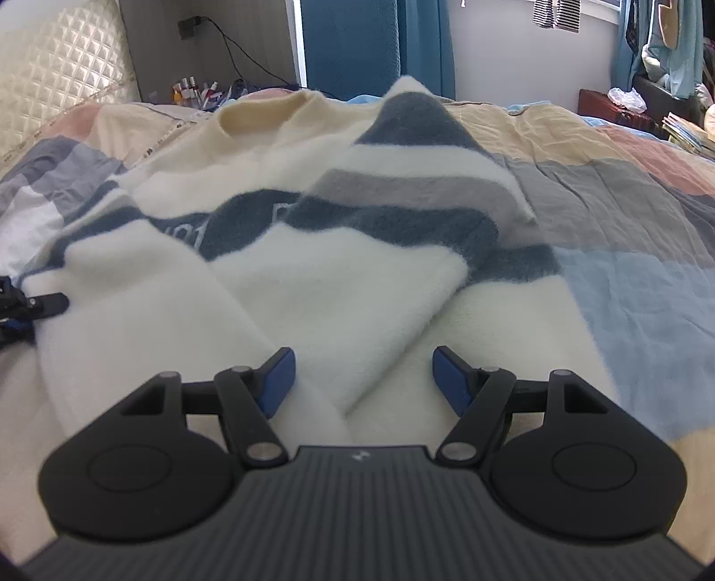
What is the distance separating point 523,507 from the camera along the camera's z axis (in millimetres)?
39

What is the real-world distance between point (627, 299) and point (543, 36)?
203.9cm

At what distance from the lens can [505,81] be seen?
161.9 cm

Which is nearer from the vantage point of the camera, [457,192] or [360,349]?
[360,349]

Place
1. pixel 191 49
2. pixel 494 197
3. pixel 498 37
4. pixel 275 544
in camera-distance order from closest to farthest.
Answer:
pixel 275 544, pixel 494 197, pixel 191 49, pixel 498 37

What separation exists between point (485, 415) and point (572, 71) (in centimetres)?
225.9

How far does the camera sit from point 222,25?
0.925 metres

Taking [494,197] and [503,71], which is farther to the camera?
[503,71]

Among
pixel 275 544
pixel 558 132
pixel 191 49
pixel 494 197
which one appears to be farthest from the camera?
pixel 191 49

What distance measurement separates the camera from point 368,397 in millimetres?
141

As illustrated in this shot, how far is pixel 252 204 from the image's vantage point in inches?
10.90

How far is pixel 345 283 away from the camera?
0.179m

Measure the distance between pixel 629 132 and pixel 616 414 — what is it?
1.873 feet

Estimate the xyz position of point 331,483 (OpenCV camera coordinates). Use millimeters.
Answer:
(-5, 35, 48)

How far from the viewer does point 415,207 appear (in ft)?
0.671

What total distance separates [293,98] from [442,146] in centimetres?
23.4

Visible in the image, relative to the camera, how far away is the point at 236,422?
65mm

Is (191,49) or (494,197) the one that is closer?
(494,197)

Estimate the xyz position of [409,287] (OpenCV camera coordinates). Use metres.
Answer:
(0.022, 0.005, 0.164)

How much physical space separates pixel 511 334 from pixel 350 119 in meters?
0.334

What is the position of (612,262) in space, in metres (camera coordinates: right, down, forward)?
(0.185, -0.011, 0.196)

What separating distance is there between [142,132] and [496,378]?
2.272 feet

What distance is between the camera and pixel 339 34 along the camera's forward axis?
3.099 feet
